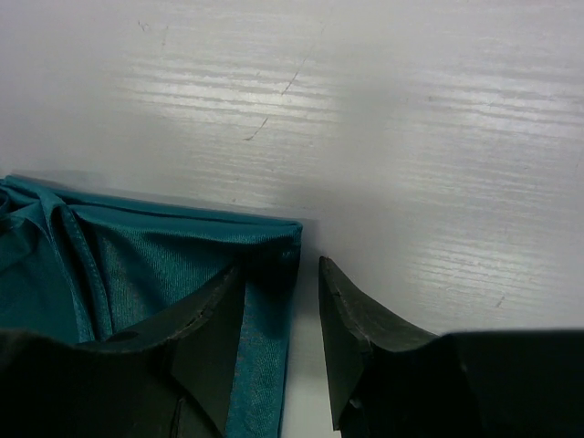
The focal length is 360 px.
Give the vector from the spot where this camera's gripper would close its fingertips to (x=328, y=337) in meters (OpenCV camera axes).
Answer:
(0.016, 0.018, -0.035)

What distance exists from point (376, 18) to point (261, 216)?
0.281ft

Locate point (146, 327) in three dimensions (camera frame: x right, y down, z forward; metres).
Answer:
(-0.033, 0.024, 0.081)

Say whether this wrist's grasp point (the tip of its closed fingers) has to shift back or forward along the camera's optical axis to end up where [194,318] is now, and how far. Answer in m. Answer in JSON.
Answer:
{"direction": "back", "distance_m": 0.062}

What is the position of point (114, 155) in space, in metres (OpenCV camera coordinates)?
(-0.078, -0.029, 0.156)

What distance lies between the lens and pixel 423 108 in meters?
0.131

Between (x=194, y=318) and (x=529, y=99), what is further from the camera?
(x=529, y=99)

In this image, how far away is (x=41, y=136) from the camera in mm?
160

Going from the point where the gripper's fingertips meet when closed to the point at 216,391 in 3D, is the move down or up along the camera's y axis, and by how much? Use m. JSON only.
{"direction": "down", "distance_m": 0.026}

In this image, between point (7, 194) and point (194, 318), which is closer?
point (194, 318)

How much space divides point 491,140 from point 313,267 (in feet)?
0.275

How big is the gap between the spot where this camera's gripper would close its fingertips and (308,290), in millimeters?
18

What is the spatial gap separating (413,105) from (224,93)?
0.072 metres

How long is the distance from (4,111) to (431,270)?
198mm

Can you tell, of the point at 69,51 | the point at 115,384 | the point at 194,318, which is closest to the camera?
the point at 115,384

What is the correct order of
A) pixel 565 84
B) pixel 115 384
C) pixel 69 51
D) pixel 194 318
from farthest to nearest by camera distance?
pixel 69 51
pixel 565 84
pixel 194 318
pixel 115 384

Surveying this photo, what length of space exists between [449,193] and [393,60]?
5.3 centimetres

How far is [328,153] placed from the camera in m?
0.141

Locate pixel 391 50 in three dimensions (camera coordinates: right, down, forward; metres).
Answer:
(0.035, -0.061, 0.127)

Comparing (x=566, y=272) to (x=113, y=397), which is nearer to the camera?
(x=113, y=397)

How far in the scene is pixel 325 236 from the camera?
150 millimetres

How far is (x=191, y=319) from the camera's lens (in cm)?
8.6

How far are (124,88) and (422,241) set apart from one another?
5.36 inches

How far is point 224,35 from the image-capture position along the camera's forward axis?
0.135 meters

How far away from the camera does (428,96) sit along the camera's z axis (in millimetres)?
129

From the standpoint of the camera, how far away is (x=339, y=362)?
0.086 metres

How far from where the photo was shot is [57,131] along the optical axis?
158 mm
